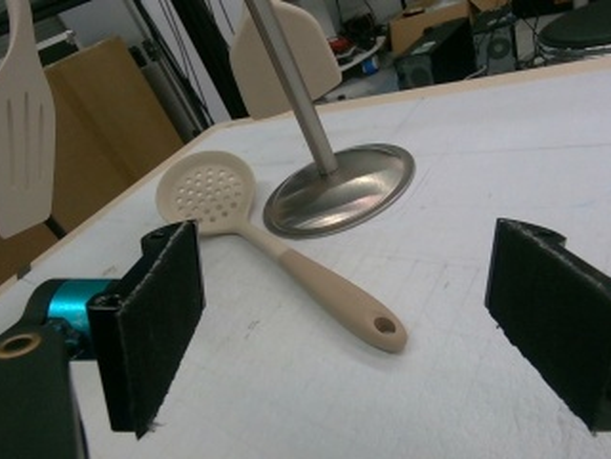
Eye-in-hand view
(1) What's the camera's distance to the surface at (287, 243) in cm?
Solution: 34.2 centimetres.
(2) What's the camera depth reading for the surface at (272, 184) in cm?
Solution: 45.4 centimetres.
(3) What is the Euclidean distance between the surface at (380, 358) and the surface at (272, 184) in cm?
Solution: 27.4 centimetres.
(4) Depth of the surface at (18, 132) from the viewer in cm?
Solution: 24.0 centimetres.
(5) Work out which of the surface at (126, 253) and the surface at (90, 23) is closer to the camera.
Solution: The surface at (126, 253).
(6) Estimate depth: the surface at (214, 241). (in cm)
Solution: 39.7 centimetres.
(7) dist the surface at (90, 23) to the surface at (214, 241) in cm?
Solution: 232.7 centimetres.
